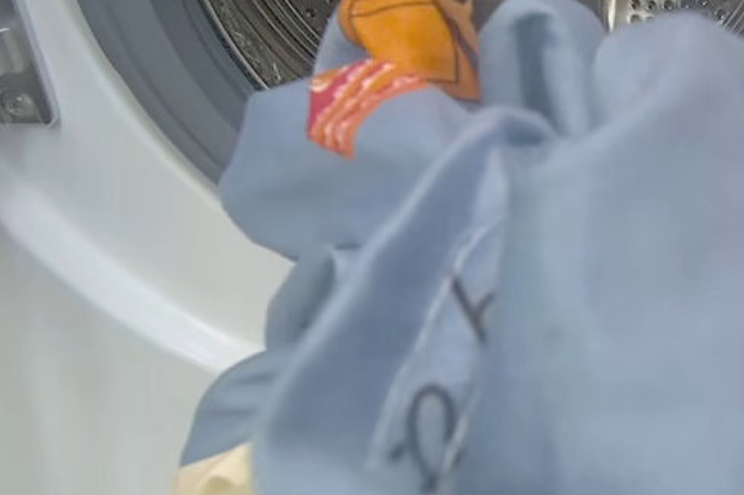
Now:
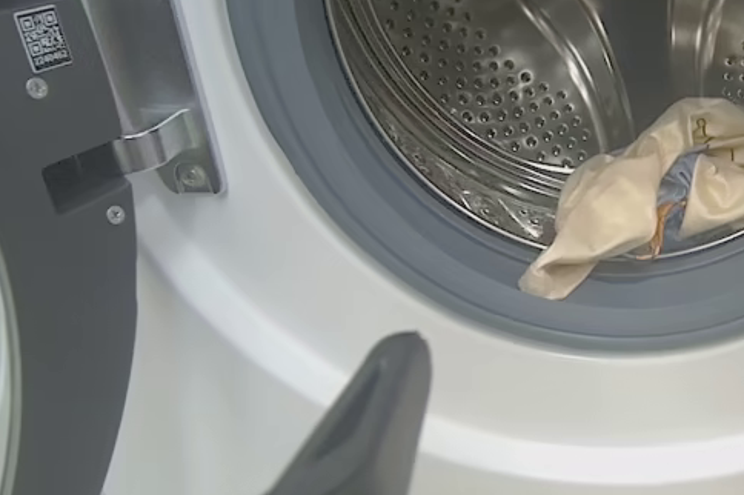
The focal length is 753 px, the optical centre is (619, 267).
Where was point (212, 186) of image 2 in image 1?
[43, 116]
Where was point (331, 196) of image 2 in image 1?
[180, 128]
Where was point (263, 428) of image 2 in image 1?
[120, 382]
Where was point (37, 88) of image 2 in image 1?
out of view
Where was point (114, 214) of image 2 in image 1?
out of view
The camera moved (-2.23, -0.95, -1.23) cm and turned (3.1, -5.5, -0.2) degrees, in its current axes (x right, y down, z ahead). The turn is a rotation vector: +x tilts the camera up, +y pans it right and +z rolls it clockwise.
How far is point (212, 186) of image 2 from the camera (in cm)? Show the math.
Same point in image 1: (43, 116)
Lens distortion: too large to triangulate
Depth ≈ 34.2 cm
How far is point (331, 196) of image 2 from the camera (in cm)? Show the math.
Same point in image 1: (180, 128)
Lens distortion: too large to triangulate
Depth ≈ 34.9 cm
